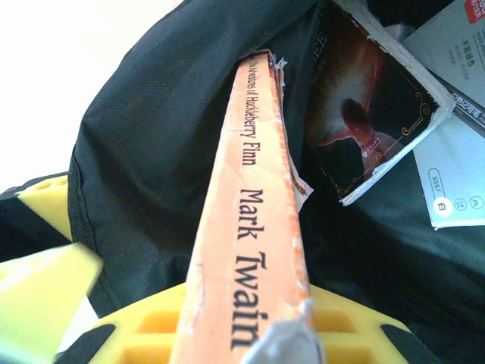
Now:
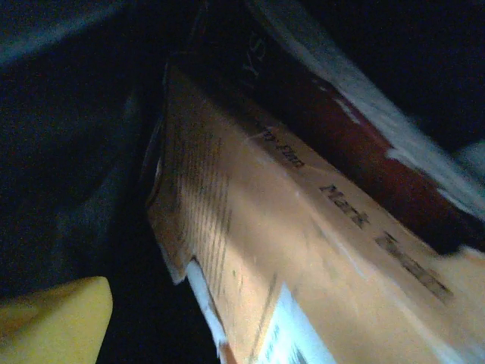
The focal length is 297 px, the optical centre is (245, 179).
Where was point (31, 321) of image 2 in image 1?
on the gripper
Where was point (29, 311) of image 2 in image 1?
on the gripper
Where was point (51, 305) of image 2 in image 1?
on the gripper
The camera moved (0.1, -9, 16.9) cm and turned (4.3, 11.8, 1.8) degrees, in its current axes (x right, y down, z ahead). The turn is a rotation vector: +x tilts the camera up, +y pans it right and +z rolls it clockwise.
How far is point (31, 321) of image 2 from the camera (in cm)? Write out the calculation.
Same point in image 1: it moves with the camera, so can't triangulate
Depth ≈ 6.5 cm
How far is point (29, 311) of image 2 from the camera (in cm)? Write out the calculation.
Same point in image 1: it moves with the camera, so can't triangulate
Depth ≈ 7.0 cm
